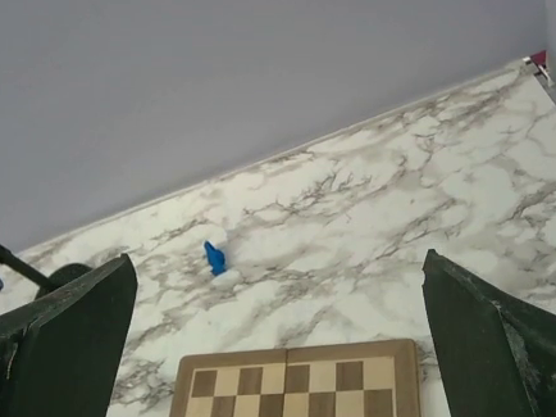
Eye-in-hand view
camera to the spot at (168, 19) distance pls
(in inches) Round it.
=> 25
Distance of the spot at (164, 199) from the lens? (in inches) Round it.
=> 34
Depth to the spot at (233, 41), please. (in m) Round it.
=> 0.66
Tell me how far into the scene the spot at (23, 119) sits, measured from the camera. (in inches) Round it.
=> 28
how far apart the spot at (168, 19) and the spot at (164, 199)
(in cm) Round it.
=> 32
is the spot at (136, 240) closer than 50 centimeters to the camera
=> nope
